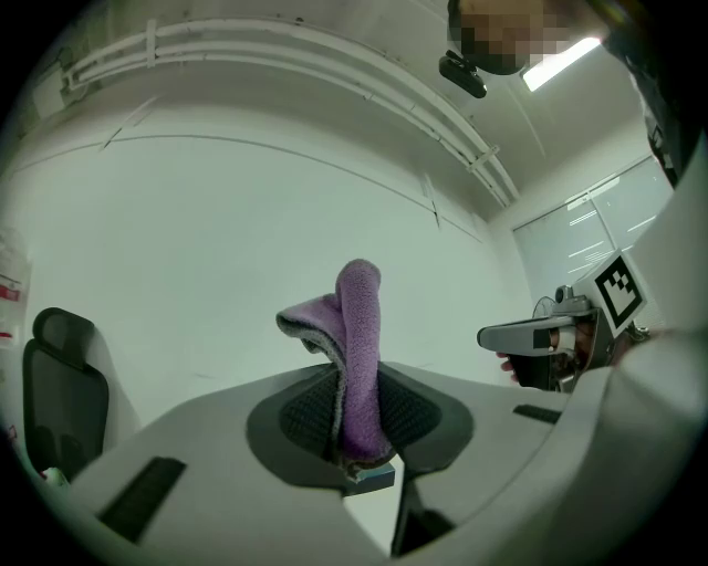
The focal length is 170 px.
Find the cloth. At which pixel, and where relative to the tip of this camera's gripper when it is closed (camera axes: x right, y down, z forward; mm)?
(360, 333), offset (-4, -20, -5)

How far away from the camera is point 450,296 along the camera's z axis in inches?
38.44

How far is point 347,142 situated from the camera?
0.966m

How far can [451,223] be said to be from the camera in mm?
1244

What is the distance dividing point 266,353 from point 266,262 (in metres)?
0.313

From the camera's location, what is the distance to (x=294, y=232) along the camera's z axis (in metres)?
0.634

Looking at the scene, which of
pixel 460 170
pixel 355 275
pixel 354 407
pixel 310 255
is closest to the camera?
pixel 354 407

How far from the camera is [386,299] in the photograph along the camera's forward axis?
75.0 centimetres

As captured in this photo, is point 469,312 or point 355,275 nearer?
point 355,275

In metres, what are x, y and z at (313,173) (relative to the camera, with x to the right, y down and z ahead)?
(-0.206, -0.557, 0.751)

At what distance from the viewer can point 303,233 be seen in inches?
25.57

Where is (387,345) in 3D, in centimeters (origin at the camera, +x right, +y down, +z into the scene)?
(14.5, 27.5, 69.2)

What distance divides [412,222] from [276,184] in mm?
790

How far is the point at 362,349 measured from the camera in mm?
100

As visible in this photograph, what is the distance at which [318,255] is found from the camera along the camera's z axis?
2.147ft

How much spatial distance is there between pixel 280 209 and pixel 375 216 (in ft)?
1.570

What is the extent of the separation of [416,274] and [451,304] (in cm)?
34.5

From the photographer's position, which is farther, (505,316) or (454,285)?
(505,316)
